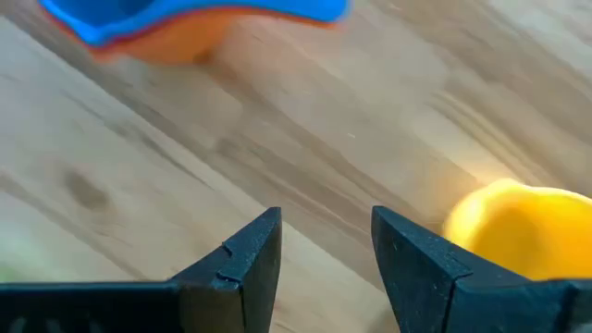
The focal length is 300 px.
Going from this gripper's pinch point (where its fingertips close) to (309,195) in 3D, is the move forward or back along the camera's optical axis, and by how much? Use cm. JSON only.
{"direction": "forward", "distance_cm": 7.4}

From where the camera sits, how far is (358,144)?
0.177 m

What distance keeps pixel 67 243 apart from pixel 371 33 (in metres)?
0.241

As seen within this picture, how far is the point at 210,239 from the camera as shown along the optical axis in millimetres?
193

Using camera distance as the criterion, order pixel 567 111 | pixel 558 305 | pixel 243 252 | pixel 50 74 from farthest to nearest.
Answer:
pixel 50 74, pixel 567 111, pixel 243 252, pixel 558 305

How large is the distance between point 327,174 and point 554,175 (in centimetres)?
12.7

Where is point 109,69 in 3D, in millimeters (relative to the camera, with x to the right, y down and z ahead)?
(-121, -62, 188)

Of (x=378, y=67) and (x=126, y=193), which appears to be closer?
(x=378, y=67)

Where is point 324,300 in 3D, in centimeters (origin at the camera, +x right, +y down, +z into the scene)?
(1.5, 8.4, 19.0)

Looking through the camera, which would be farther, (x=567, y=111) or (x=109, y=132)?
(x=109, y=132)

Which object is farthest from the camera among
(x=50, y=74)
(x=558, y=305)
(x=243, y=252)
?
(x=50, y=74)

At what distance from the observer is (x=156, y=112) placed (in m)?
0.188

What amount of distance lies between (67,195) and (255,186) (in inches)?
5.16

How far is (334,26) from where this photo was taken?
0.560 feet

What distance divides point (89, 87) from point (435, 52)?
21.3 centimetres

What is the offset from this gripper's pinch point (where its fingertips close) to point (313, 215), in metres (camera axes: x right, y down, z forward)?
(-0.003, 0.011, 0.075)

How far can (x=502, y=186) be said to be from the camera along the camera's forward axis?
0.135m

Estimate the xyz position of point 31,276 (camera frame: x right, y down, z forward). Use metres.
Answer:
(-0.190, 0.077, 0.210)

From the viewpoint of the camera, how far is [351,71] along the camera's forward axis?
0.567 feet

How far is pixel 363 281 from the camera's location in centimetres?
18.6

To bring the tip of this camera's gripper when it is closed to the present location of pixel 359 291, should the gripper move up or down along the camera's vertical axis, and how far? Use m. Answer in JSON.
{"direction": "down", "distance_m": 0.059}

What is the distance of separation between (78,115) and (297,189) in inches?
5.94

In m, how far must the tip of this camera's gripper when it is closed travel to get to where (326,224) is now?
0.077

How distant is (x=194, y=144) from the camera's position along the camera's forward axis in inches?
7.37

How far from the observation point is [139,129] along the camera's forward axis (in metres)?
0.190

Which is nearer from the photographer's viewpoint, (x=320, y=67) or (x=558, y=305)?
(x=558, y=305)
